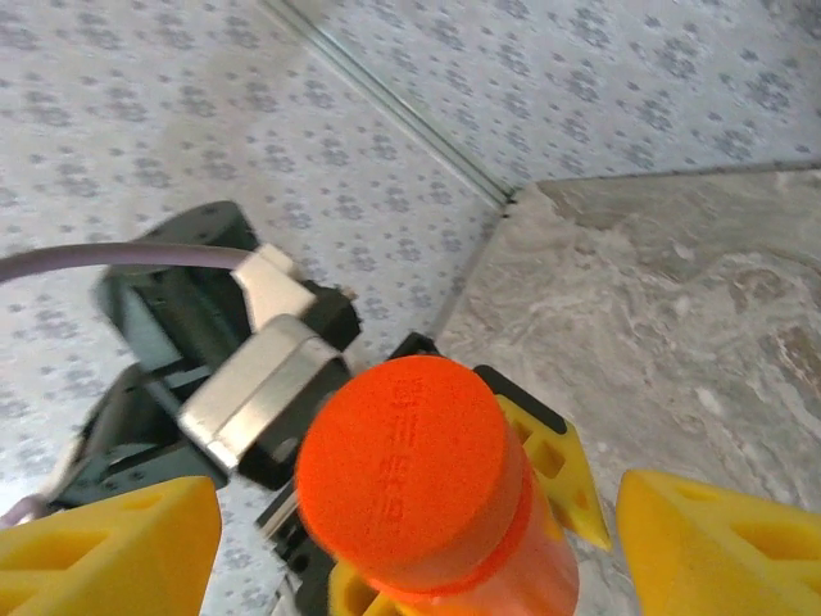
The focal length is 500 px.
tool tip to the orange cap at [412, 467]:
1.5 cm.
